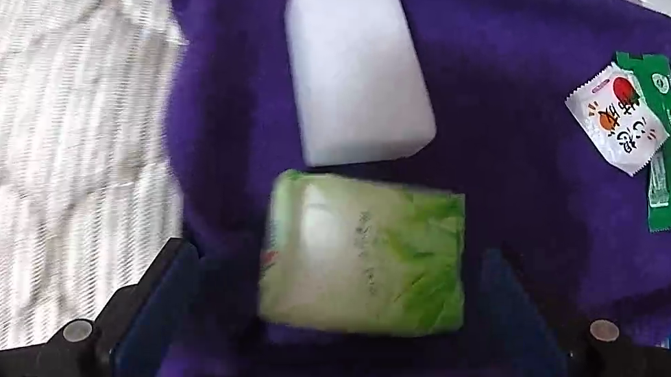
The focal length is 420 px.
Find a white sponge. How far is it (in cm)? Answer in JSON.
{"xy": [360, 93], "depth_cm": 16.4}
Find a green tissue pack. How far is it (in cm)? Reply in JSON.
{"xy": [356, 257], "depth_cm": 14.1}
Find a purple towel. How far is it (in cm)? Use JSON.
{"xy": [505, 40], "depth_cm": 22.8}
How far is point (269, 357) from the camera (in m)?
0.140
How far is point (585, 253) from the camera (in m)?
0.187
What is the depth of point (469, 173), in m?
0.192
